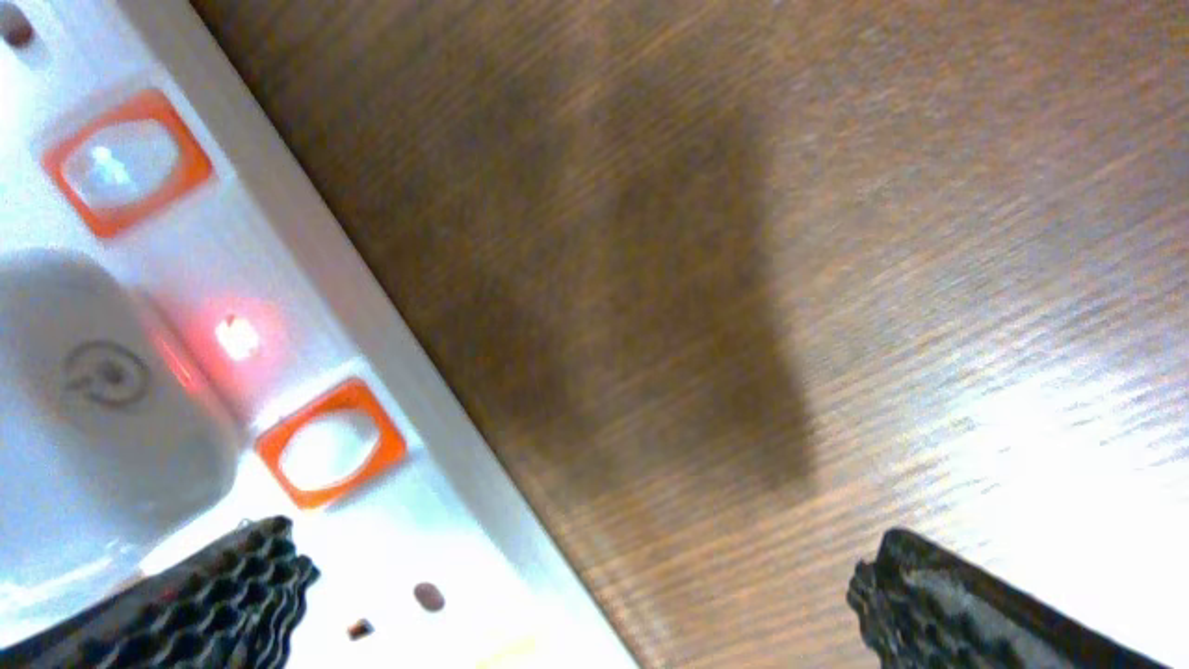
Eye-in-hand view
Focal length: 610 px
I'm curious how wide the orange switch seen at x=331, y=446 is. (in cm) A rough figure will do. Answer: 2 cm
